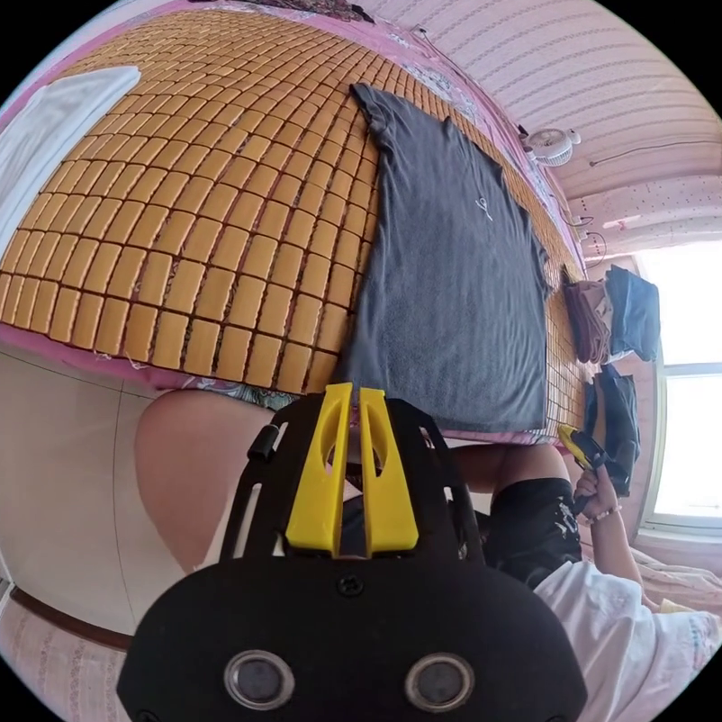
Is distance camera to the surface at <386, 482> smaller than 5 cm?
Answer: no
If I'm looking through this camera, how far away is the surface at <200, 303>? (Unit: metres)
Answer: The depth is 0.144 m.
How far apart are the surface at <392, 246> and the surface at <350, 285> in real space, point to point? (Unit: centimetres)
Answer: Roughly 6.9 cm.
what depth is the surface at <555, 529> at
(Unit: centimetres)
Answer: It's roughly 26.2 cm from the lens.
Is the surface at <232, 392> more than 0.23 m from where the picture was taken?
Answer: no
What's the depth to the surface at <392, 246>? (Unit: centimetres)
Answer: I'd estimate 23.1 cm.
